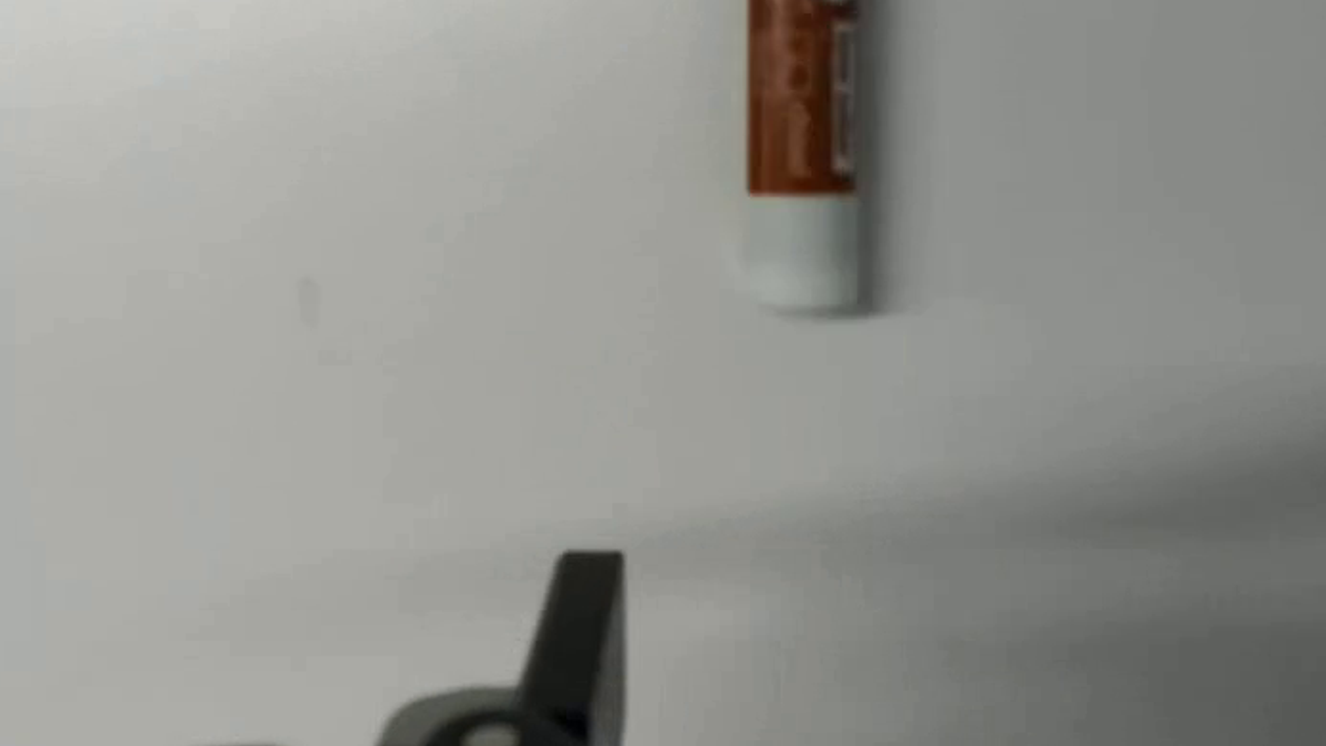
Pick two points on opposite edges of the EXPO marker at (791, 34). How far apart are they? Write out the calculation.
Real span ~ 1.6 cm
Endpoints: (747, 34), (856, 34)
Span in the image = 856 - 747 = 109 px
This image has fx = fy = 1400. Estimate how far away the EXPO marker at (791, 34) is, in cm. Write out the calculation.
Distance = focal length * real span / span in the image = 1400 * 1.6 / 109 = 20.6 cm
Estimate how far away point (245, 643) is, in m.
0.257
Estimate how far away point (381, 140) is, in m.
0.230
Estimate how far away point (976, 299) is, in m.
0.224
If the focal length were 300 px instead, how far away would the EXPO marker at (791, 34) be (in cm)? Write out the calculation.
Distance = focal length * real span / span in the image = 300 * 1.6 / 109 = 4.4 cm
